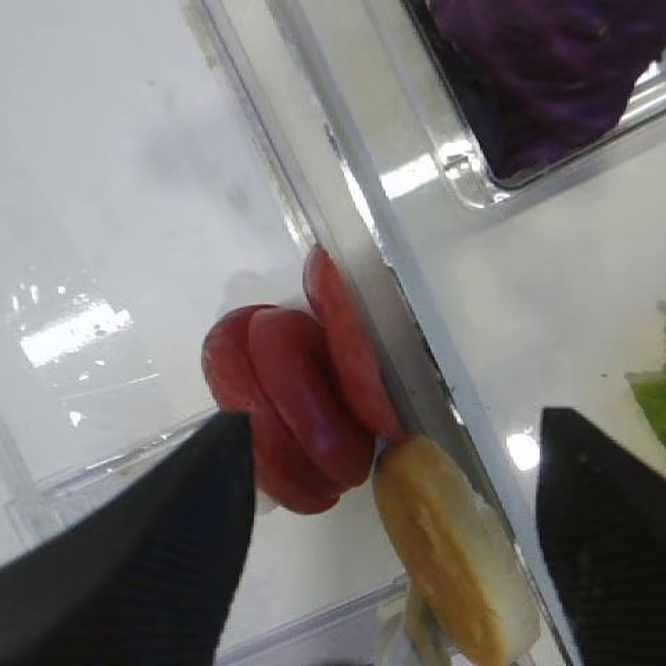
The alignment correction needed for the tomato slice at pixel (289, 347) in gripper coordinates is 3.5 cm left and 3.1 cm down.
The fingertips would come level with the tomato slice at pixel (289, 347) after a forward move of 11.2 cm.
